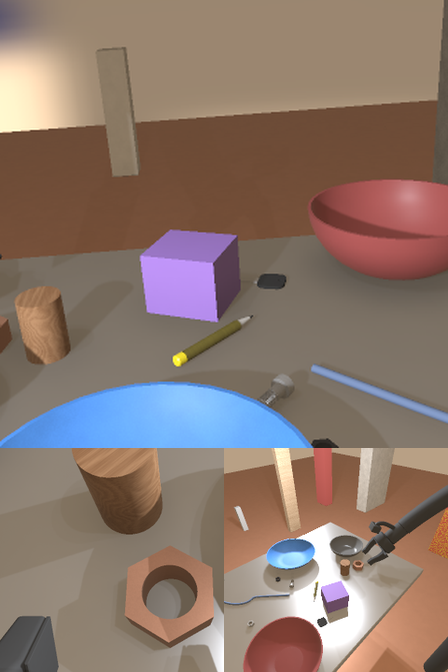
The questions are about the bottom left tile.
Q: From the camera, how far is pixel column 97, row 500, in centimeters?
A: 15.6cm
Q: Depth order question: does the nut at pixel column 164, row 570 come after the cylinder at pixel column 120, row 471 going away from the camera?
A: Yep
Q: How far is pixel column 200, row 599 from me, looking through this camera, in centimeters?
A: 13.8cm
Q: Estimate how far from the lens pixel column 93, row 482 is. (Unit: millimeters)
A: 141mm
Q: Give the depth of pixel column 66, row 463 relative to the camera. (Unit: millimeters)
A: 206mm
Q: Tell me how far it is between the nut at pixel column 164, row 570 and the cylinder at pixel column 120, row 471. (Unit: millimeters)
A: 51mm
